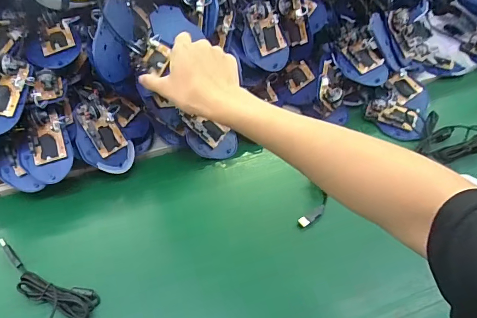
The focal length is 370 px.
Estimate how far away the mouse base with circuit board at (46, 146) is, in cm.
50.8
